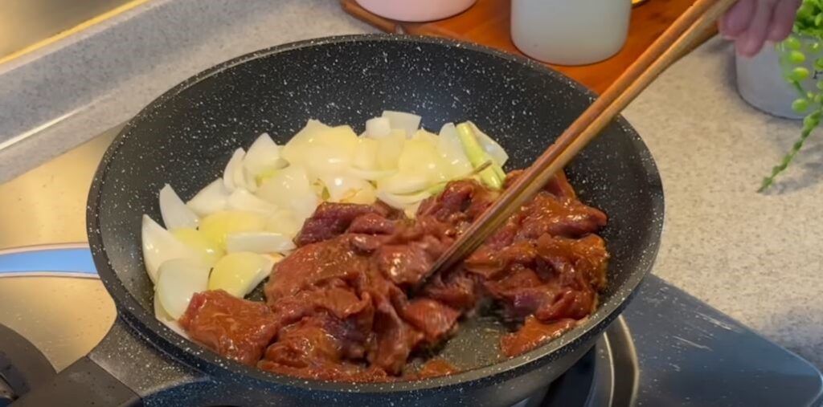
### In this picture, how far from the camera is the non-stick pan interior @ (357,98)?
About 77.1 centimetres.

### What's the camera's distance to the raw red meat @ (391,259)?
About 65.5 centimetres.

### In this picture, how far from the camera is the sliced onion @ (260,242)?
About 69.8 centimetres.

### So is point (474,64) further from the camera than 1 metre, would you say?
No.

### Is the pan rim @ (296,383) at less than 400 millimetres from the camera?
No.

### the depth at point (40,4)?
About 82.0 centimetres.

